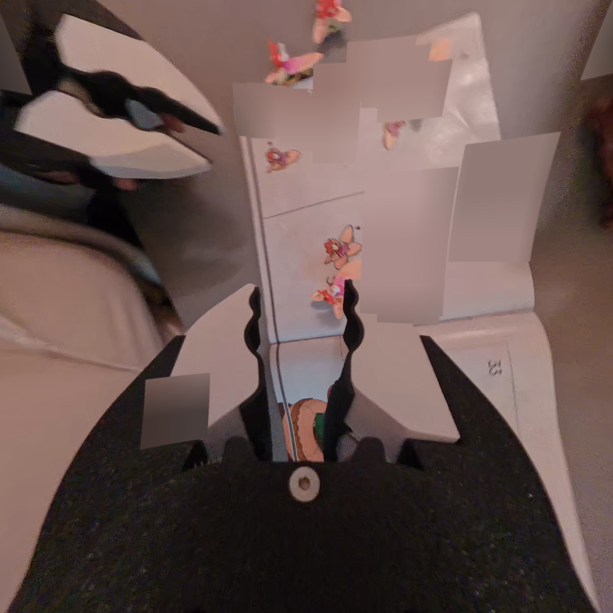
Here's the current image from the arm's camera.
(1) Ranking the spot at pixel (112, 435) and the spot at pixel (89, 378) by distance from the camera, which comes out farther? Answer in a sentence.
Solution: Comparing the spot at pixel (112, 435) with the spot at pixel (89, 378), the object at greater depth is the spot at pixel (89, 378).
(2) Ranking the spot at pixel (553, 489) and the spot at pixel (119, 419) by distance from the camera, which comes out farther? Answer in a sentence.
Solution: Comparing the spot at pixel (553, 489) with the spot at pixel (119, 419), the object at greater depth is the spot at pixel (553, 489).
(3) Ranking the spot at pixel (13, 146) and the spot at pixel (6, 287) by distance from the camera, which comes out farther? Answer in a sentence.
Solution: Comparing the spot at pixel (13, 146) with the spot at pixel (6, 287), the object at greater depth is the spot at pixel (6, 287).
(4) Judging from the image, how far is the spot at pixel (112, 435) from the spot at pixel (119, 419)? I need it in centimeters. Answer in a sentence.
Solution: The estimated distance from the spot at pixel (119, 419) to the spot at pixel (112, 435) is 0.4 cm.
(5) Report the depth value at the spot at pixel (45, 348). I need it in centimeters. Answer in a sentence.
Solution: The photo places the spot at pixel (45, 348) at a depth of 16.4 cm.
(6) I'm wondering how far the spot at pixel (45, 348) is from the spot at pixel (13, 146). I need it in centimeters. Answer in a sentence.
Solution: The direct distance between the spot at pixel (13, 146) and the spot at pixel (45, 348) works out to 11.4 cm.
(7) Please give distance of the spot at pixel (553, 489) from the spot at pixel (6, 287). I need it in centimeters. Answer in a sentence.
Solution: The distance from the spot at pixel (553, 489) to the spot at pixel (6, 287) is 36.5 cm.
